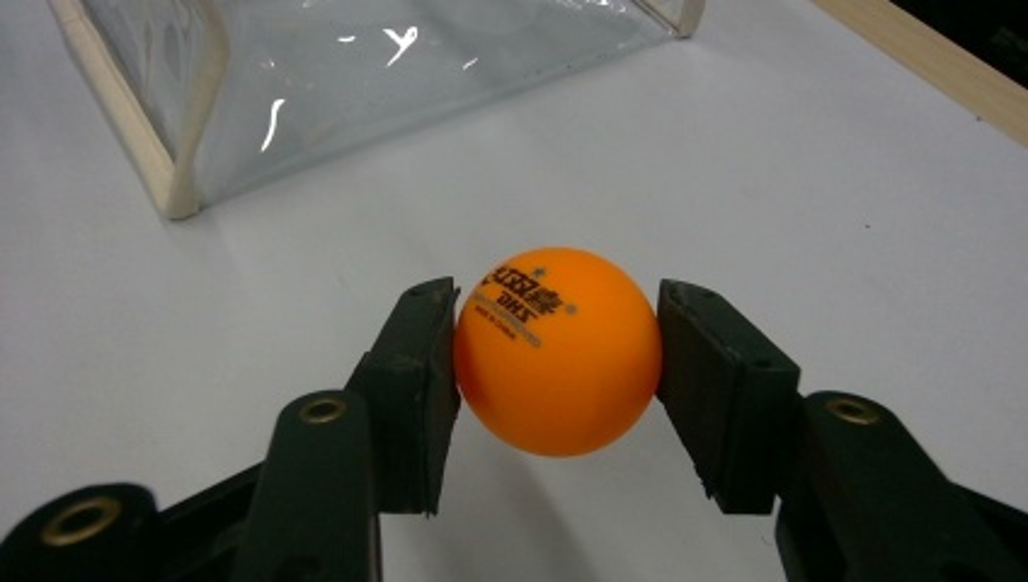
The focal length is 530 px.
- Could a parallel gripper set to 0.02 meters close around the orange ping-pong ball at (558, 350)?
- No.
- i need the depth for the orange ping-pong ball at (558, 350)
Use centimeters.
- 7.0 centimeters.
